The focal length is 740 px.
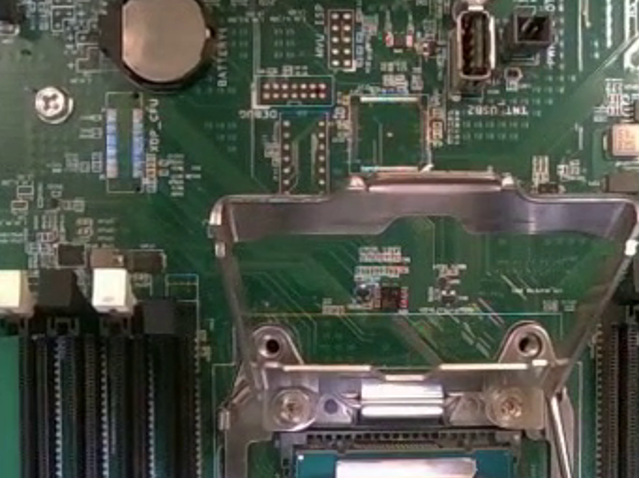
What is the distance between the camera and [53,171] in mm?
164

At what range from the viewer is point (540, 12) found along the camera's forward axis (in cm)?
16.3

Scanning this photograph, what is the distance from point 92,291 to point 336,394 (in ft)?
0.184

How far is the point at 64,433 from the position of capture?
0.511ft

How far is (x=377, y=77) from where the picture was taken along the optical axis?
0.535ft

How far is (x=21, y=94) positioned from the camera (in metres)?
0.165

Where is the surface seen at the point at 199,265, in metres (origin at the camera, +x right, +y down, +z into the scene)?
(-0.026, 0.006, 0.161)

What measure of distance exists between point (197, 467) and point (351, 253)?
0.057 meters

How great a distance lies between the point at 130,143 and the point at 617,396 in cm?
11.9

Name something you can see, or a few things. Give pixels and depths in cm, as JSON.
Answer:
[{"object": "motherboard", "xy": [313, 132], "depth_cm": 16.3}]

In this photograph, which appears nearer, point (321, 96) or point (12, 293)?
point (12, 293)

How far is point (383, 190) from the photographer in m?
0.099

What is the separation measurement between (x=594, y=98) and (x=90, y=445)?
5.20 inches

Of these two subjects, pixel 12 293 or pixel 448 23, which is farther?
pixel 448 23

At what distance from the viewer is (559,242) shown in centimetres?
15.9

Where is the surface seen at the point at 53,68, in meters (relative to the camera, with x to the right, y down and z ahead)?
(-0.058, -0.037, 0.165)

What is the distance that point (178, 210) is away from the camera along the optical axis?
0.162 meters

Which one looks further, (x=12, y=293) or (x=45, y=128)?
(x=45, y=128)
